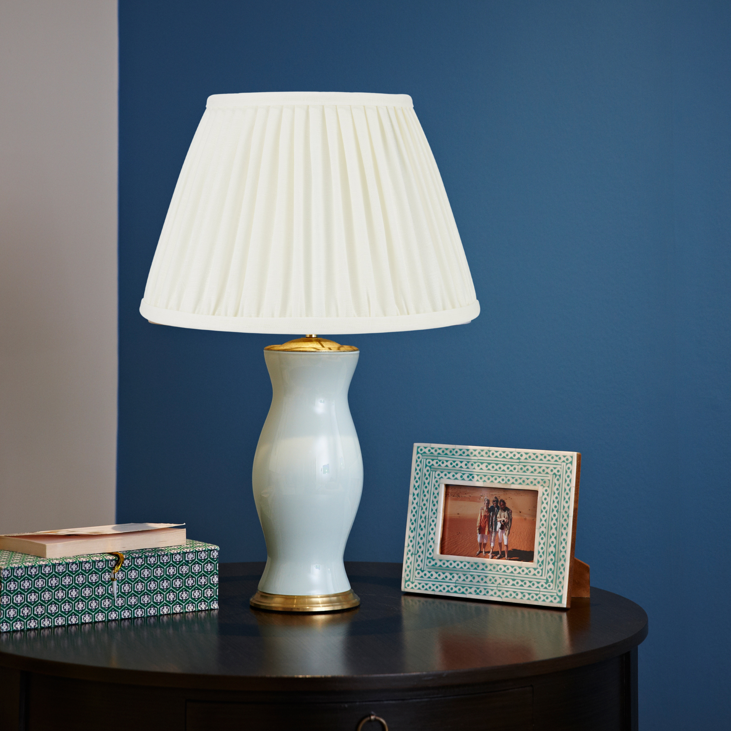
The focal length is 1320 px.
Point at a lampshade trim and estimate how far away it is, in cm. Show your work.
Location: (312, 323)
Endpoints: (145, 317), (479, 311)
Span in pixels = sqrt((479 - 145)^2 + (317 - 311)^2) = 334 px
Physical span ≈ 40.0 cm
Distance from the camera = focal length * physical span / span in pixels = 1320 * 40.0 / 334 = 158.1 cm
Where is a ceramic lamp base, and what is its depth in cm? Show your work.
Location: (306, 477)
Endpoints: (304, 611), (313, 337)
Span in pixels = sqrt((313 - 304)^2 + (611 - 337)^2) = 274 px
Physical span ≈ 35.3 cm
Distance from the camera = focal length * physical span / span in pixels = 1320 * 35.3 / 274 = 170.1 cm
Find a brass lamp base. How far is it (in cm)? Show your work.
Location: (305, 602)
Endpoints: (248, 602), (360, 601)
Span in pixels = sqrt((360 - 248)^2 + (602 - 601)^2) = 112 px
Physical span ≈ 14.3 cm
Distance from the camera = focal length * physical span / span in pixels = 1320 * 14.3 / 112 = 168.5 cm
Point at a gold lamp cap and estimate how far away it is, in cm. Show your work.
Location: (312, 346)
Endpoints: (267, 346), (357, 348)
Span in pixels = sqrt((357 - 267)^2 + (348 - 346)^2) = 90 px
Physical span ≈ 11.8 cm
Distance from the camera = focal length * physical span / span in pixels = 1320 * 11.8 / 90 = 173.1 cm
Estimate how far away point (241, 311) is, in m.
1.579
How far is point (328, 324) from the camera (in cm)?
156.5
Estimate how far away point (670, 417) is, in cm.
225.2
